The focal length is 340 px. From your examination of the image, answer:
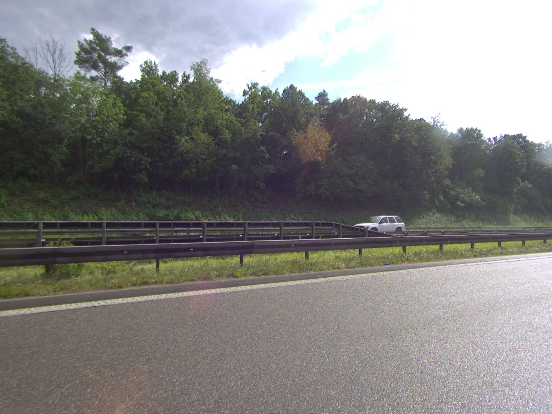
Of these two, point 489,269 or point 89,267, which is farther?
point 489,269

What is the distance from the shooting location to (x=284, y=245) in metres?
8.60

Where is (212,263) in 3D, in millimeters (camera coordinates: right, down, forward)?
(-1462, 1250, 7743)

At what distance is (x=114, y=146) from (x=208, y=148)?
367 inches

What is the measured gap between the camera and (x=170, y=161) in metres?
37.5

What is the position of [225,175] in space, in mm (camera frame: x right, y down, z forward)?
(-5900, -3551, 39527)

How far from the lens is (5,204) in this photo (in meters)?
26.6

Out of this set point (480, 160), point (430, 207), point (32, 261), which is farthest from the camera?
point (480, 160)

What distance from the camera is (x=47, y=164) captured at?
3237 centimetres

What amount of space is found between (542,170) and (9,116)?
92.9 meters

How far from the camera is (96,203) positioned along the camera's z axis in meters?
30.7

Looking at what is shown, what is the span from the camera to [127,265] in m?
7.55

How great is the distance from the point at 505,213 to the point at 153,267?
7135 cm

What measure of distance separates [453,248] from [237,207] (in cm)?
2688

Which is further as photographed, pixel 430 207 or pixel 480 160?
pixel 480 160

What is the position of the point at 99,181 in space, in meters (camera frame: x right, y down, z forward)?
(-17.19, -2.36, 33.03)

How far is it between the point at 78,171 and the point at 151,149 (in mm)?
6914

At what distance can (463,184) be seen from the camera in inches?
2425

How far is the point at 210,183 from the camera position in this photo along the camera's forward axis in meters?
41.9

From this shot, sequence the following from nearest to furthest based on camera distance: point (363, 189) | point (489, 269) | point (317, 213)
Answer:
point (489, 269), point (317, 213), point (363, 189)

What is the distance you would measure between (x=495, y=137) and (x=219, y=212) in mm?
61501

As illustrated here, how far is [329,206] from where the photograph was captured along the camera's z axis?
4408 centimetres

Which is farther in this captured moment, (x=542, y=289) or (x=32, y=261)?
(x=542, y=289)
